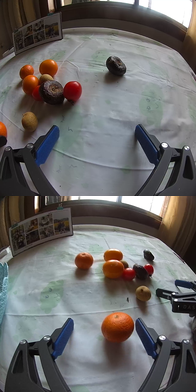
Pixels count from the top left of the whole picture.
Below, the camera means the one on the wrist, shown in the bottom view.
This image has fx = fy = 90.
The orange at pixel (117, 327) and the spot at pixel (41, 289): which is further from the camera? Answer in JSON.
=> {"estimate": "spot at pixel (41, 289)"}
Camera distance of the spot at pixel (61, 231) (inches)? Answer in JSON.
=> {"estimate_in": 12.3}
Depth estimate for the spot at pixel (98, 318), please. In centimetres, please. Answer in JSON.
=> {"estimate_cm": 13.3}
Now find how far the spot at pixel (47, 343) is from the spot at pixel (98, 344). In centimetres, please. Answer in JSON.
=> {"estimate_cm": 6.8}
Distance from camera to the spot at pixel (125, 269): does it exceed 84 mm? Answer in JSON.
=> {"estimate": true}
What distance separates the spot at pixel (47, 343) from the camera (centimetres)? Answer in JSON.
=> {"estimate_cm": 6.5}
